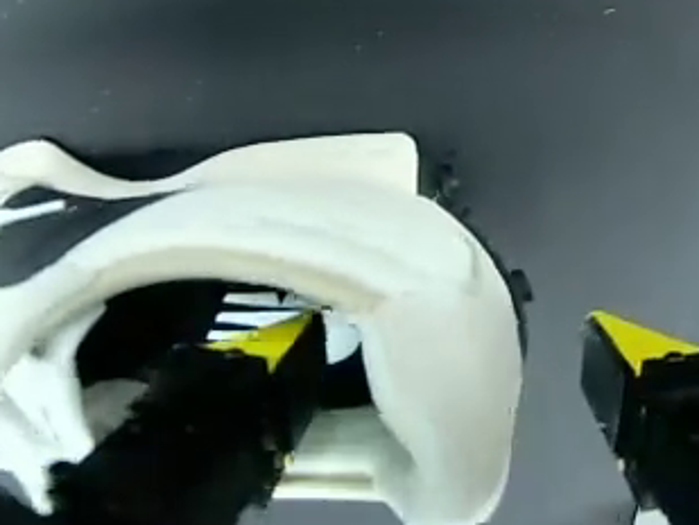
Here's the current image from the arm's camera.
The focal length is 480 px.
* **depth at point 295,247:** 3.7 inches
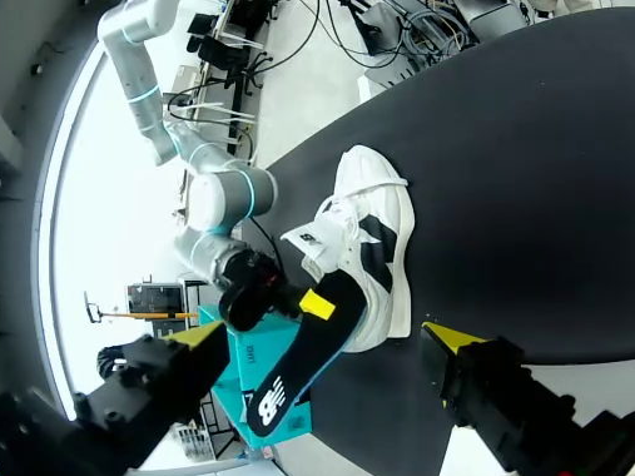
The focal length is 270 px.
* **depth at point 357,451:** 15.5 inches
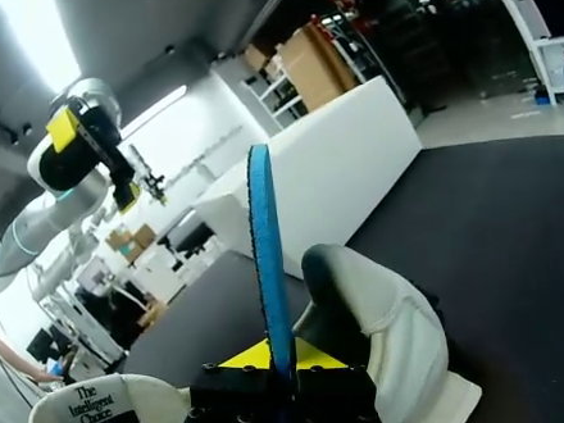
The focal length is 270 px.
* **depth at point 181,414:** 3.4 inches
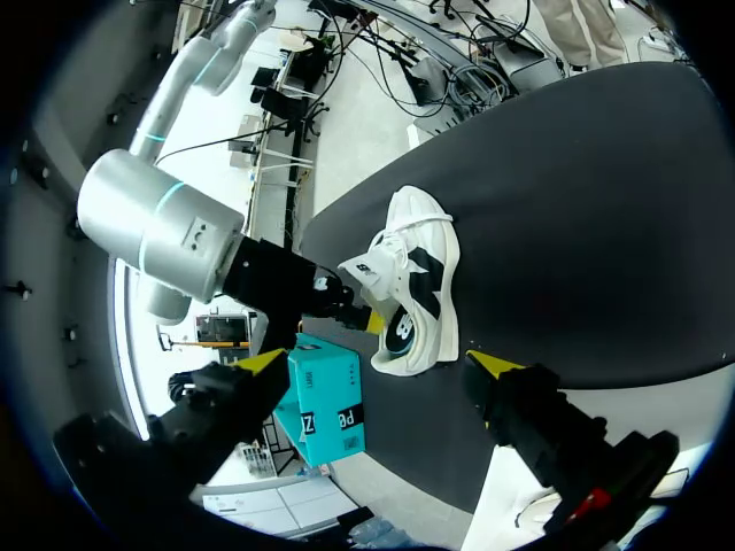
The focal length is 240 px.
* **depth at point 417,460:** 14.5 inches
